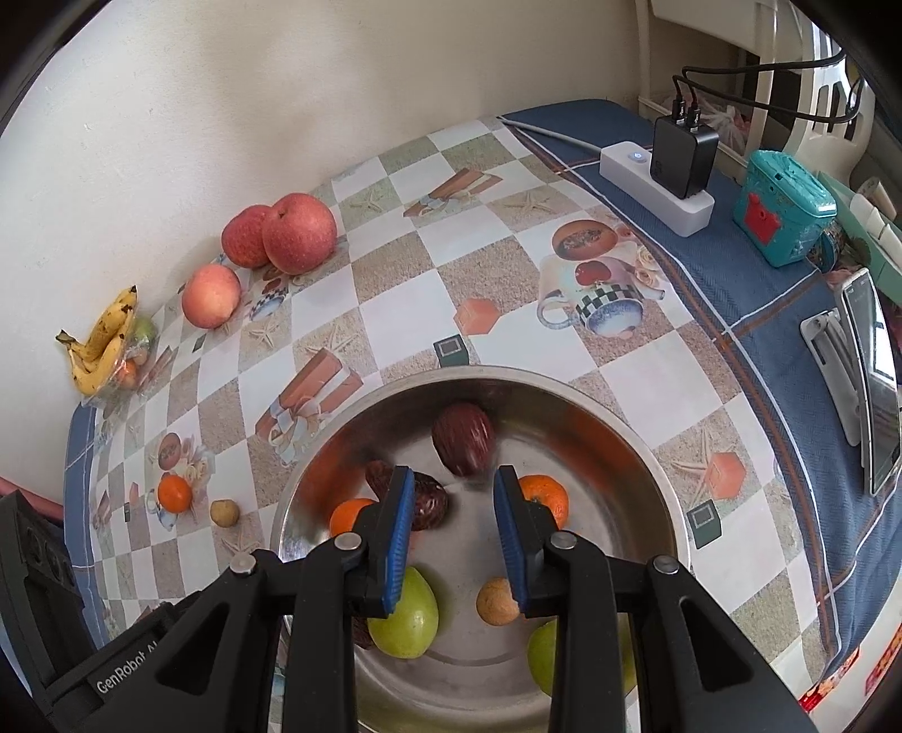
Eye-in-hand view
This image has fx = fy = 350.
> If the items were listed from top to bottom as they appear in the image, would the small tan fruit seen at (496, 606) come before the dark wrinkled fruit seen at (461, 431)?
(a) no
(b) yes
(a) no
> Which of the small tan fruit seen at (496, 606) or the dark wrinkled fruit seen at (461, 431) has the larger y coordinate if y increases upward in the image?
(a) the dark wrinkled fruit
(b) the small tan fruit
(a) the dark wrinkled fruit
